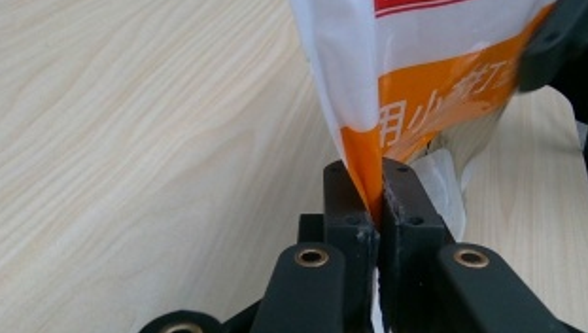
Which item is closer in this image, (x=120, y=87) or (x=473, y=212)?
(x=473, y=212)

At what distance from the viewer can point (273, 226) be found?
0.216 metres

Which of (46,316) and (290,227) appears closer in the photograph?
(46,316)

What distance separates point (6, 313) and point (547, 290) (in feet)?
0.844

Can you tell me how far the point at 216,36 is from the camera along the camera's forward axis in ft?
1.078

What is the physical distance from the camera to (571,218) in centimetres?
25.7

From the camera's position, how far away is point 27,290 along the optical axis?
6.93 inches

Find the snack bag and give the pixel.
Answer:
(418, 25)

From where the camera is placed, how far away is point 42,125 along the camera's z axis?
0.775 feet

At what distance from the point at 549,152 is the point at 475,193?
0.097 metres

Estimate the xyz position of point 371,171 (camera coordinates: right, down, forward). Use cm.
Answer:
(1.7, 0.1, 8.7)

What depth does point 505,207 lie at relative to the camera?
0.832 ft

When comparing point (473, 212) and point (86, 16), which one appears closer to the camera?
point (473, 212)

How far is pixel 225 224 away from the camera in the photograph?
0.698 ft

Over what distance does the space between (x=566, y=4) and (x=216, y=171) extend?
0.599 ft

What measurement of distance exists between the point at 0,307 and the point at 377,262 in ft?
0.525

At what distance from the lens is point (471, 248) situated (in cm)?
7.3

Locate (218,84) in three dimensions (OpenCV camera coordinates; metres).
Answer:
(-0.051, -0.057, 0.288)
